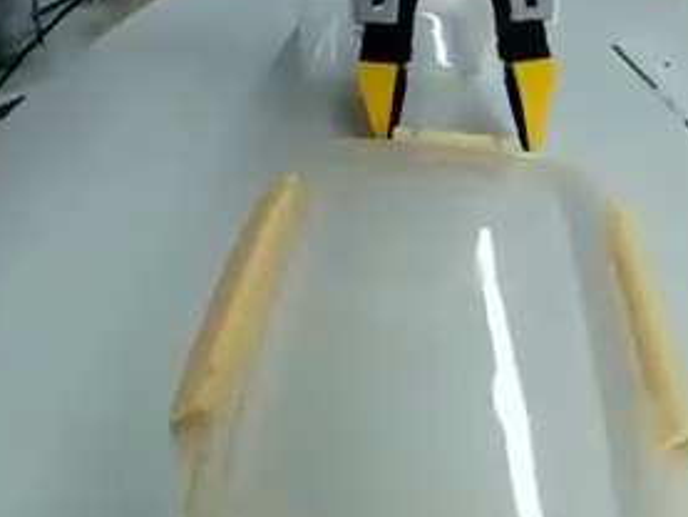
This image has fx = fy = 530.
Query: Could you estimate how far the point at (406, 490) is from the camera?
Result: 13.7 cm.
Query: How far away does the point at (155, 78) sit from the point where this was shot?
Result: 41.1 cm.
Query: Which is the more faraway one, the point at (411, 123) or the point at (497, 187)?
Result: The point at (411, 123).
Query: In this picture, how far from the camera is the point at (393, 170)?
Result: 26.1 cm.
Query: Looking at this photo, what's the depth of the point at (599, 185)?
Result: 25.0 cm.
